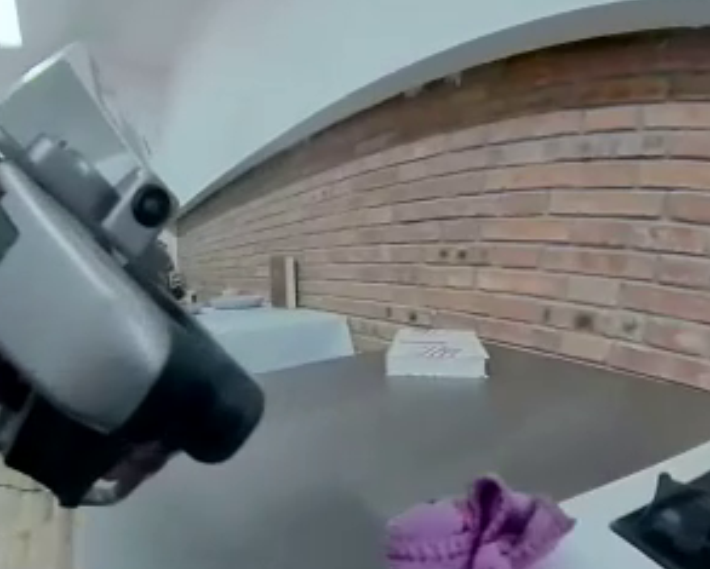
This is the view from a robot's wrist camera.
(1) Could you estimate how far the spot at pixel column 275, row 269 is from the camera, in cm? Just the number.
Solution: 171.7
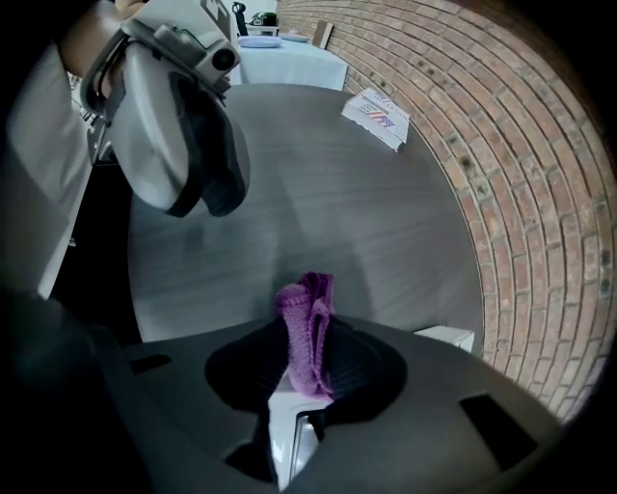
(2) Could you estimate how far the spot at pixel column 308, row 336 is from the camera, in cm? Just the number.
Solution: 7.8
